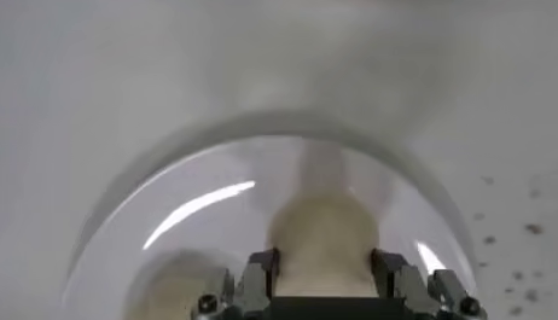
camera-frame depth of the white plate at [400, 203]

33.3 centimetres

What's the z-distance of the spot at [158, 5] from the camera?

33.8 centimetres

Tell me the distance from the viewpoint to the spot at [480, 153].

34.4 centimetres

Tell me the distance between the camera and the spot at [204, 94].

33.7 centimetres

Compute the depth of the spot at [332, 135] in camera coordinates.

33.9 centimetres

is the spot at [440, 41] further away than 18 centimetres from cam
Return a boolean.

True

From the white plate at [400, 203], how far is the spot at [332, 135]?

8.2 centimetres

